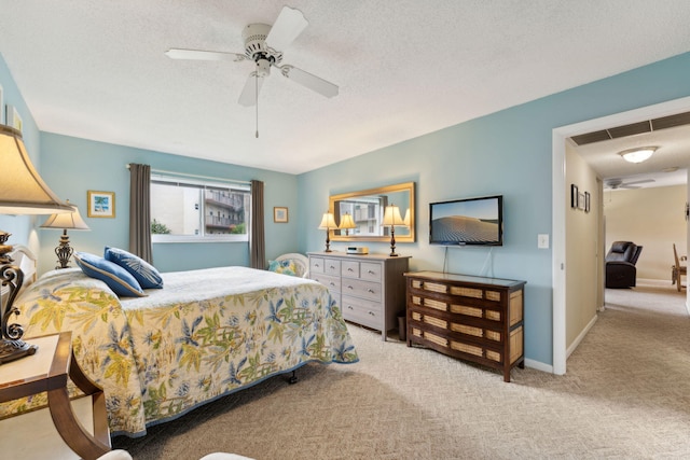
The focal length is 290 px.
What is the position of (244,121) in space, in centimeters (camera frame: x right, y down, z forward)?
(-107, -116, 313)

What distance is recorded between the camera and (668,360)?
275 centimetres

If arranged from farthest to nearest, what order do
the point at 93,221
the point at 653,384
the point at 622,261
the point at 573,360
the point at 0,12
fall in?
the point at 622,261, the point at 93,221, the point at 573,360, the point at 653,384, the point at 0,12

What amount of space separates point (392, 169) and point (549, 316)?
2369mm

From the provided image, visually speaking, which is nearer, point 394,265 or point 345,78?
point 345,78

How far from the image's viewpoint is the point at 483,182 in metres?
3.01

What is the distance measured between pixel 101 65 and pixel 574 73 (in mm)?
3440

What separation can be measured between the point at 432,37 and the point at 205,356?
245cm

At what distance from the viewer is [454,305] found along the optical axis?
8.80ft

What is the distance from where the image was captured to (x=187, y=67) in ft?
6.96

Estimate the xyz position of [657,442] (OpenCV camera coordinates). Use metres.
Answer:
(1.80, 1.22, 1.69)

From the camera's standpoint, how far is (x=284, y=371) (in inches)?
88.4

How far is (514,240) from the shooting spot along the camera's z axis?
2.78 m

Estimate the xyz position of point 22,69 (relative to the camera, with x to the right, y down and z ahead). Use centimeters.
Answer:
(-235, -117, 214)

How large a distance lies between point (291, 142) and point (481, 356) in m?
3.17

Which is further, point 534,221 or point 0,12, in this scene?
point 534,221

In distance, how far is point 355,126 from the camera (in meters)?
3.28

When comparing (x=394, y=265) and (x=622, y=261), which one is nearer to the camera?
(x=394, y=265)

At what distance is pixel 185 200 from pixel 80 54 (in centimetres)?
278

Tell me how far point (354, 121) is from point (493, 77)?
1.36m

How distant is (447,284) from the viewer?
2736mm

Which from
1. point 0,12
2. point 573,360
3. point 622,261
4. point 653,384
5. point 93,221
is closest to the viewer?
point 0,12

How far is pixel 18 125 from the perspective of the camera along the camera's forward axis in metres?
2.38
